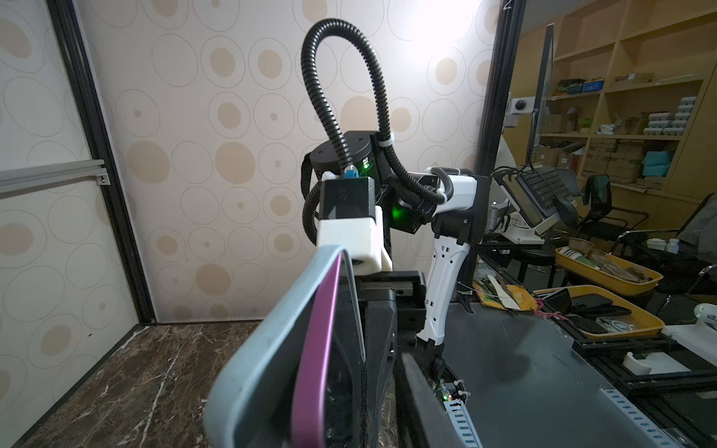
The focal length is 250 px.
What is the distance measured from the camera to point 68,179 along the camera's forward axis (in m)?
0.57

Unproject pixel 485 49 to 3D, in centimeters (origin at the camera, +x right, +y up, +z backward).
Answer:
(33.5, 42.1, -64.4)

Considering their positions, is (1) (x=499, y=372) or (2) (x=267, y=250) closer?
(1) (x=499, y=372)

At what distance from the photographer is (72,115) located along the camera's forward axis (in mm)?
583

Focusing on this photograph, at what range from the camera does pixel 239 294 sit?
80.6 centimetres

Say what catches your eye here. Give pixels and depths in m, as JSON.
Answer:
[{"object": "phone", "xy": [314, 349], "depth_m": 0.066}]

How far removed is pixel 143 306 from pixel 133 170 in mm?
383

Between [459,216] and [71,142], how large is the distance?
879 mm

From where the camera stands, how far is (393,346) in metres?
0.17

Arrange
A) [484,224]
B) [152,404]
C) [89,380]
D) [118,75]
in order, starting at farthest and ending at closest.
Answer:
[118,75] → [89,380] → [152,404] → [484,224]

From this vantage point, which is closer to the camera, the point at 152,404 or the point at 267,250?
the point at 152,404

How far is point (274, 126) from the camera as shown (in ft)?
2.18

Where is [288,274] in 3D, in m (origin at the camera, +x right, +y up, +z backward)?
(-0.213, -0.149, -0.798)

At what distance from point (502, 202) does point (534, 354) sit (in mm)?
396

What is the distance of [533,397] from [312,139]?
773mm

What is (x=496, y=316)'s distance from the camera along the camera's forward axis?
0.79 m

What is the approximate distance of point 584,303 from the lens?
1.00 meters

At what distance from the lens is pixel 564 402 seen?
21.26 inches
